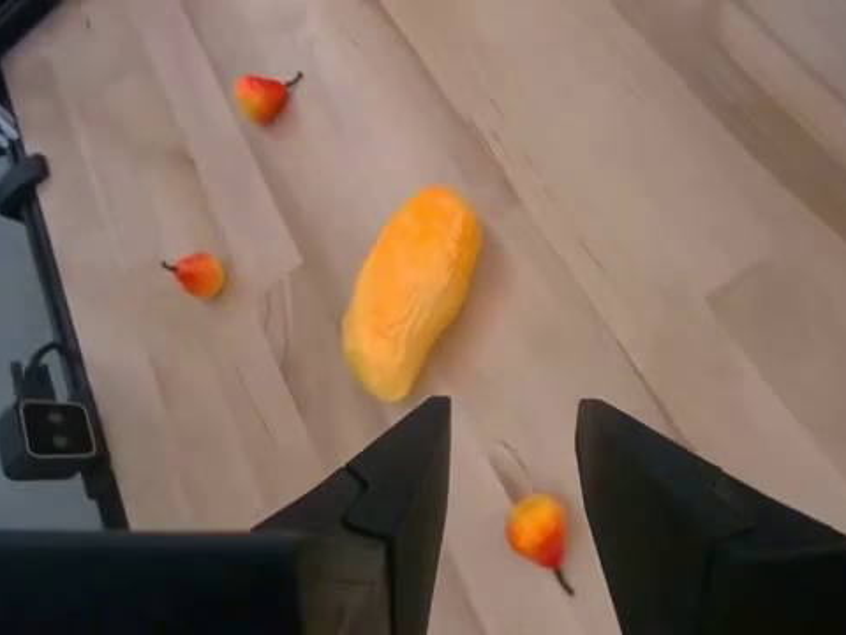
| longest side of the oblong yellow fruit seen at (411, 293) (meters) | 0.112 |
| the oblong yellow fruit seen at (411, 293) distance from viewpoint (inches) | 11.6 |
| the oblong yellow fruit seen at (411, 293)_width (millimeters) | 56 |
